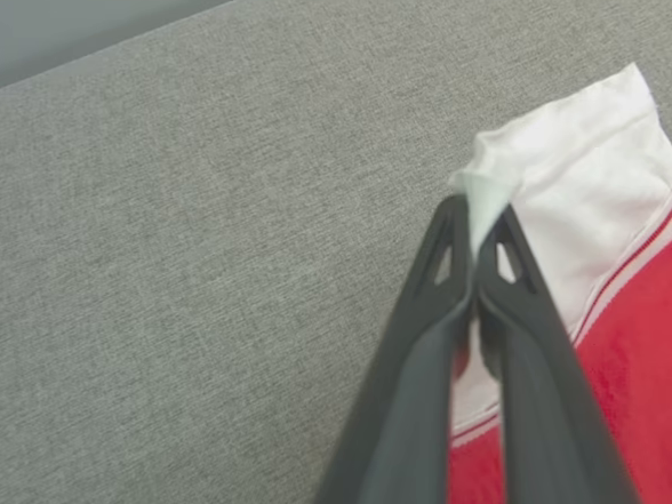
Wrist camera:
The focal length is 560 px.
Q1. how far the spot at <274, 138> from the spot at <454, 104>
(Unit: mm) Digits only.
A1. 75

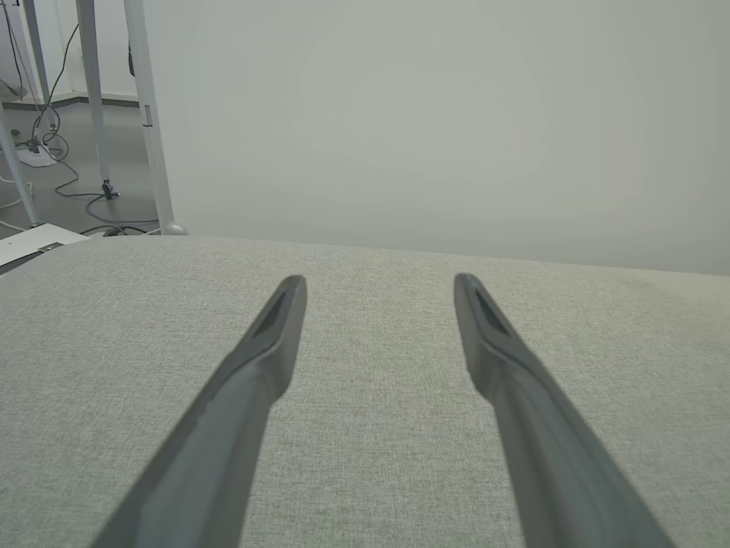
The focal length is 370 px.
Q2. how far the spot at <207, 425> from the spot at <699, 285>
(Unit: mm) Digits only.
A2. 582

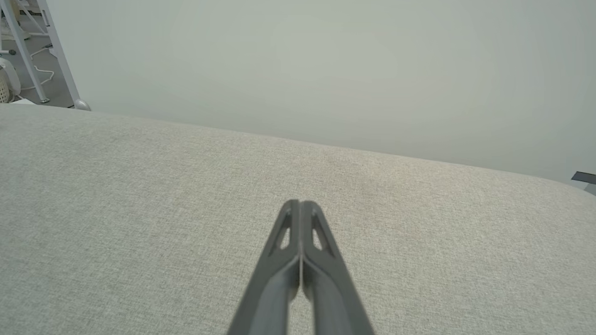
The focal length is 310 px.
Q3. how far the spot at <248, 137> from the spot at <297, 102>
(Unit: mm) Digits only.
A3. 205

